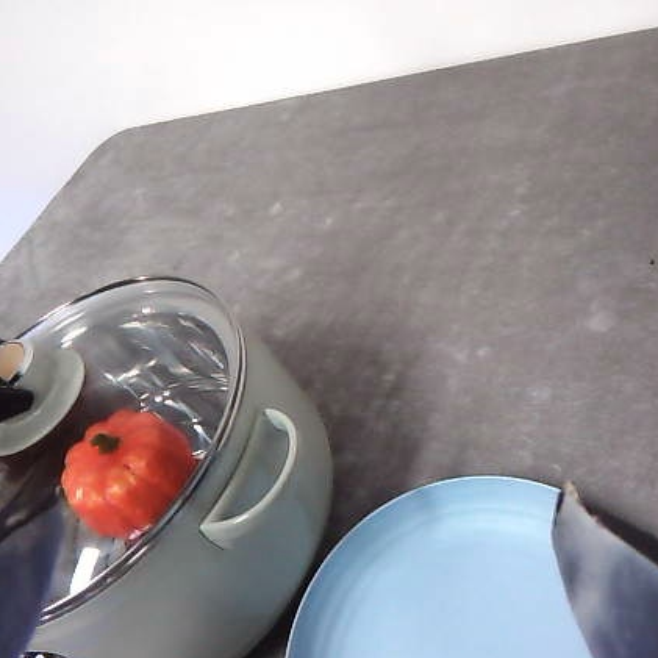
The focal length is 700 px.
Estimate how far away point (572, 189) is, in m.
0.541
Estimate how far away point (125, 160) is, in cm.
95.9
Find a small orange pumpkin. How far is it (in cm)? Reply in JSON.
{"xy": [127, 471], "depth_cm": 41.5}
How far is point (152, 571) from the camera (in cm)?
32.9
